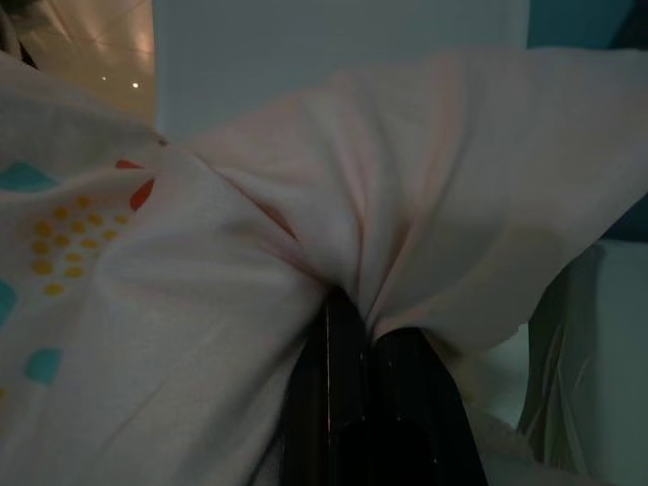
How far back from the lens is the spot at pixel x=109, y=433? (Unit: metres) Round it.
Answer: The depth is 0.07 meters.
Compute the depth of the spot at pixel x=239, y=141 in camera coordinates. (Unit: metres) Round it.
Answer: 0.12 meters, roughly.
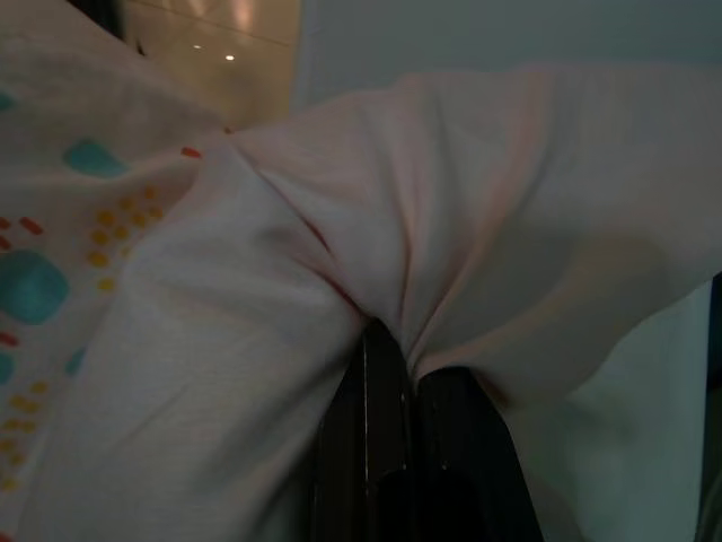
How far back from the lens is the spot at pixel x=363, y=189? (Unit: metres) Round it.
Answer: The depth is 0.10 meters.
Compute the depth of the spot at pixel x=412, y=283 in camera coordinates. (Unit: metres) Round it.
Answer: 0.09 meters, roughly.
